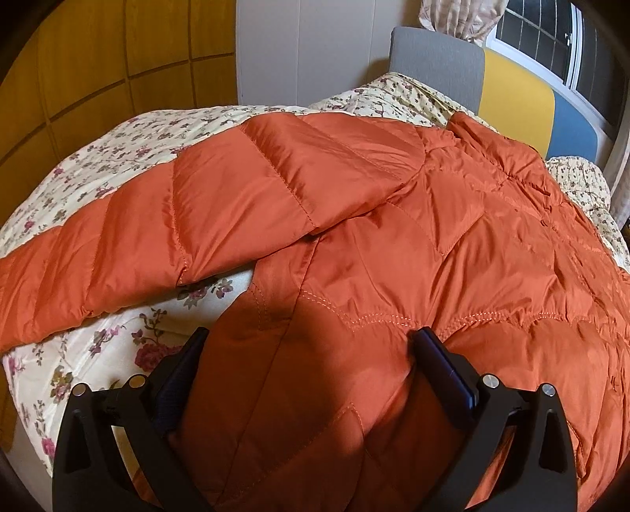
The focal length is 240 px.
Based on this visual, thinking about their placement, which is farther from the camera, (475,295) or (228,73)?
(228,73)

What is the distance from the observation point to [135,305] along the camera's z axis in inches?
4.49

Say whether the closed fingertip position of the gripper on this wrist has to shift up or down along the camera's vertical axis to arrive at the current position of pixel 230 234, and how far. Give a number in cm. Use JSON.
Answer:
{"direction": "up", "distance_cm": 5.0}

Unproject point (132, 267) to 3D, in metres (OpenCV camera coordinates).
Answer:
(-0.095, 0.002, 0.100)

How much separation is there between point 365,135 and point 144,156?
1.072ft

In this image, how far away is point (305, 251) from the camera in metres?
0.13

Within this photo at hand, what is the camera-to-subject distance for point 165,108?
85.1cm

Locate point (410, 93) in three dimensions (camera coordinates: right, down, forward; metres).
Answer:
(0.359, -0.641, 0.698)

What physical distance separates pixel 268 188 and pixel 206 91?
1.45 metres

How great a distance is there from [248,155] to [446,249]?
145 millimetres

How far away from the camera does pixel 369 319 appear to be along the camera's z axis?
0.10 m

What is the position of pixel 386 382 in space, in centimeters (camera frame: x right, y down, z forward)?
(2.9, 4.7, 8.6)

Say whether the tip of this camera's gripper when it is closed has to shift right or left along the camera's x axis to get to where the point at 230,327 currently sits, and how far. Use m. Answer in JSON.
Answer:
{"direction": "left", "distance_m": 0.037}

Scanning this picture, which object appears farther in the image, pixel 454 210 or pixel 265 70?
pixel 265 70

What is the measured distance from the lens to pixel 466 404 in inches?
2.23

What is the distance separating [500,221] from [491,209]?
0.57 inches

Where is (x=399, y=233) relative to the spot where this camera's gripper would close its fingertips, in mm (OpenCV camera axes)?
(49, -52, 2)

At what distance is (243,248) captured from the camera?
0.12 meters

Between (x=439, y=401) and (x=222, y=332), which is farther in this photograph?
(x=222, y=332)

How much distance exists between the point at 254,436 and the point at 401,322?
0.258ft

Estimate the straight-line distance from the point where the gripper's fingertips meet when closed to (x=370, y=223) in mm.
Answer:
67

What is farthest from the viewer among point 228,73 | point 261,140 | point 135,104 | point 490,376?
point 228,73

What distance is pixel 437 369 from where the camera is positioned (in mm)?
78

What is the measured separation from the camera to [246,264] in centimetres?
13.4

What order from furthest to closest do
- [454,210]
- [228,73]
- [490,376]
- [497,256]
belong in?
[228,73] > [454,210] > [497,256] > [490,376]

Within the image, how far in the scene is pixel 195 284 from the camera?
125 mm

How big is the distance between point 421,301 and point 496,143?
0.28 meters
